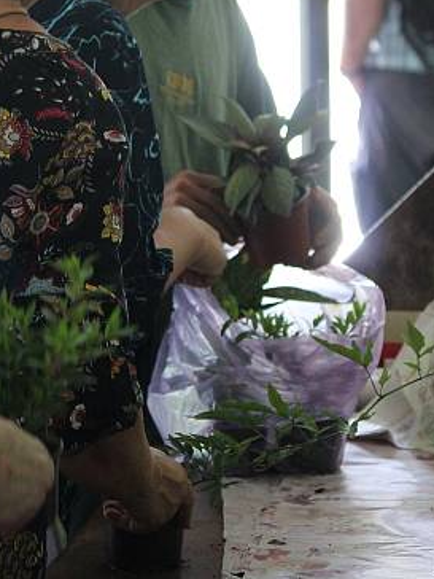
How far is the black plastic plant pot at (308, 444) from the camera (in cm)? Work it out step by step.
Endpoints: (285, 438), (346, 438)
True span ≈ 7.6 cm
Span in pixels = 346 − 285 = 61 px
Focal length ≈ 3430 px
Distance = focal length × true span / span in pixels = 3430 × 7.6 / 61 = 427.3 cm
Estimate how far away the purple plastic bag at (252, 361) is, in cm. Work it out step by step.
Endpoints: (157, 360), (384, 336)
True span ≈ 28.6 cm
Span in pixels = √((384 − 157)² + (360 − 336)²) = 228 px
Distance = focal length × true span / span in pixels = 3430 × 28.6 / 228 = 430.3 cm
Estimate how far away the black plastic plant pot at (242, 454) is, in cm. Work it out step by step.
Endpoints: (229, 423), (229, 478)
True span ≈ 6.8 cm
Span in pixels = 478 − 423 = 55 px
Distance = focal length × true span / span in pixels = 3430 × 6.8 / 55 = 424.1 cm
